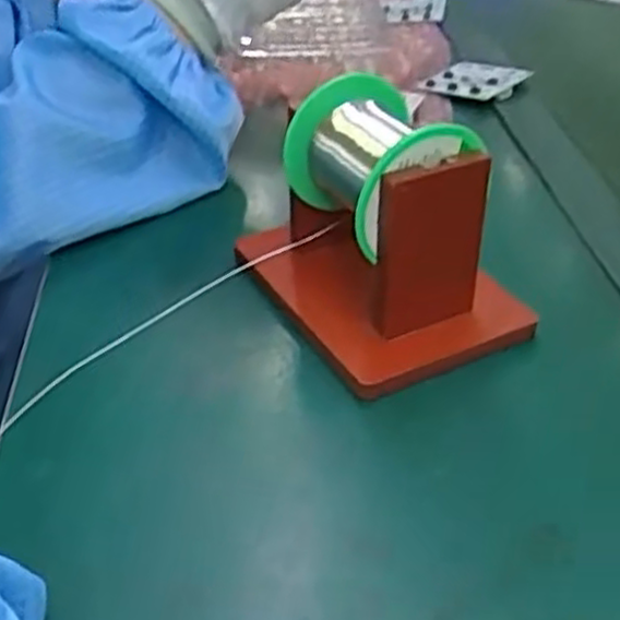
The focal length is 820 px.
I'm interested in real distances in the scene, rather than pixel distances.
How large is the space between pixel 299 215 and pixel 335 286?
4.2cm

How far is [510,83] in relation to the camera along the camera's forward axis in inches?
25.63

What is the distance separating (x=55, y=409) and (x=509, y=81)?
17.78 inches

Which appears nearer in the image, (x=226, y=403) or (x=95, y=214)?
(x=226, y=403)

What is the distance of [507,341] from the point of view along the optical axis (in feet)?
1.281

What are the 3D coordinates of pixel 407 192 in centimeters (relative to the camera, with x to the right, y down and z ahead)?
(4.0, -4.8, 33.9)

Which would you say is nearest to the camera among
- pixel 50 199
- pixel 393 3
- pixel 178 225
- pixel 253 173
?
pixel 50 199

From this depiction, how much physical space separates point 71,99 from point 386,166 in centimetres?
22.6

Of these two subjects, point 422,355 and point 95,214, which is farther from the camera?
point 95,214

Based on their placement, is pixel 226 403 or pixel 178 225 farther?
pixel 178 225

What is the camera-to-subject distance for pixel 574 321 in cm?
39.3

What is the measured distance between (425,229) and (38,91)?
0.248 m

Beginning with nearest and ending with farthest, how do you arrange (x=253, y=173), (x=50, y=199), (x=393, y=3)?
(x=50, y=199)
(x=253, y=173)
(x=393, y=3)

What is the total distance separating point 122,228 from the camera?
0.480 m

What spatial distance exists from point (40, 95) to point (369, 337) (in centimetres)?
23.9

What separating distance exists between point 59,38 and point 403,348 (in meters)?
0.281

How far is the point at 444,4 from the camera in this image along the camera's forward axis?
0.847m

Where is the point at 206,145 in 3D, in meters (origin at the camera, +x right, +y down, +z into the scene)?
(-0.062, -0.098, 0.501)

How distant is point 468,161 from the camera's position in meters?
0.350

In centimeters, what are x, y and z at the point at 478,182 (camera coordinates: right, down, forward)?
(7.3, -5.5, 35.8)

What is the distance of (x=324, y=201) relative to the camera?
422mm

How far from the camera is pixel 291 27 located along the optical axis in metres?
0.774

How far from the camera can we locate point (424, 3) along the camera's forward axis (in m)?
0.830
